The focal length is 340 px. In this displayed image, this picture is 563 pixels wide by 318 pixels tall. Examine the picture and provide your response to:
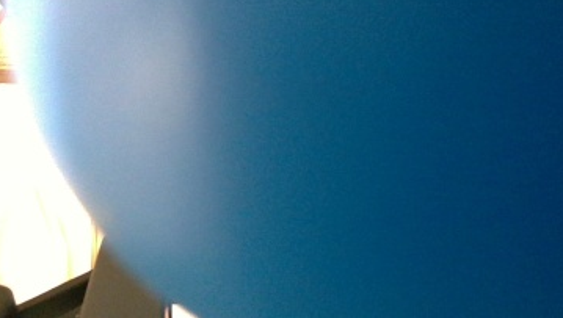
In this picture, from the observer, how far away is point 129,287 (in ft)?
0.225

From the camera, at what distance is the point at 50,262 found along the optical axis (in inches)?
12.97

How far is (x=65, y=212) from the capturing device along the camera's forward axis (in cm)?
36.7

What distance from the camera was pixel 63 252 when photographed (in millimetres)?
340

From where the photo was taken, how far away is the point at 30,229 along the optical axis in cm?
34.6

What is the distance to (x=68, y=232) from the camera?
35.4 cm

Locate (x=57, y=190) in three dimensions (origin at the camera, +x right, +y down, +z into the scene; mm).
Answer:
(-256, 36, 383)

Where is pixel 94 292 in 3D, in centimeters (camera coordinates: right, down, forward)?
(-3.7, 2.7, 6.7)

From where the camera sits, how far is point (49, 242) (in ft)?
1.122

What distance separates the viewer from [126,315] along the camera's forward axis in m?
0.063

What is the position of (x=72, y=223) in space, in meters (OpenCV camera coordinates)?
(-0.225, 0.069, 0.362)

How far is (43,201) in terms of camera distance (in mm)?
369
